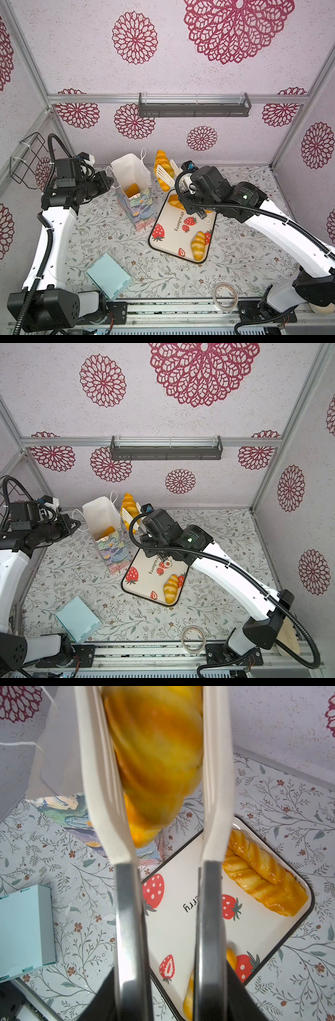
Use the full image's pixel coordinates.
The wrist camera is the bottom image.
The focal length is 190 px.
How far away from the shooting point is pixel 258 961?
35.4cm

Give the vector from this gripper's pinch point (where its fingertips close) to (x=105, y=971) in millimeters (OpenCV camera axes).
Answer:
(-125, 172, 289)

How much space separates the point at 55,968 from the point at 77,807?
1.149 feet

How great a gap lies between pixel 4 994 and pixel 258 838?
59.9 cm

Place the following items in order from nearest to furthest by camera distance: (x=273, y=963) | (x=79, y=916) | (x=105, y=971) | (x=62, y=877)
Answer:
1. (x=273, y=963)
2. (x=105, y=971)
3. (x=79, y=916)
4. (x=62, y=877)

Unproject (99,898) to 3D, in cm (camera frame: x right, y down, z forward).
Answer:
(-15.3, 9.5, 43.0)

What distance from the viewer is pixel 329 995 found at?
335 mm

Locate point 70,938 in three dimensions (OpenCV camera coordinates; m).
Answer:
(-0.207, 0.169, 0.410)

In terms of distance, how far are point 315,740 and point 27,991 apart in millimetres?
820

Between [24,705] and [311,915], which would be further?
[24,705]

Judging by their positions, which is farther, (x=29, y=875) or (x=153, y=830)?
(x=29, y=875)

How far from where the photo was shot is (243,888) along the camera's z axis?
1.246ft

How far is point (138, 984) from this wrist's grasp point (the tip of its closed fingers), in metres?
0.041

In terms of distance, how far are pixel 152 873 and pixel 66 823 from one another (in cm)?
22.0

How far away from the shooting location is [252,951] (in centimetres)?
36.5

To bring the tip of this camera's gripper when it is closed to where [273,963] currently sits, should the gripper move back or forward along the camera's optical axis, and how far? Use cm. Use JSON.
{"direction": "forward", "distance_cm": 26.4}

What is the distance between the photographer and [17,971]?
0.361 metres

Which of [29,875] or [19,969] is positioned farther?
[29,875]

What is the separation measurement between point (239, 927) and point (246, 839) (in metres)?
0.171

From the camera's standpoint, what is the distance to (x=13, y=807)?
0.539 m

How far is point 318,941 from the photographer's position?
0.363 m

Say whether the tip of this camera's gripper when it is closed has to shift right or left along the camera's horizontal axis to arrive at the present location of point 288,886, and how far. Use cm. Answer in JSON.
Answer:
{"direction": "right", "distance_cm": 23.6}

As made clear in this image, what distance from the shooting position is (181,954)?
376 millimetres

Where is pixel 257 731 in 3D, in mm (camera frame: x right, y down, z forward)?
(244, -310, 491)

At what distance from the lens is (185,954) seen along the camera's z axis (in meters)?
0.376

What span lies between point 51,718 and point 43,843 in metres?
0.333

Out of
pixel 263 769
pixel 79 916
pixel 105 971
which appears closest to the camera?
pixel 105 971
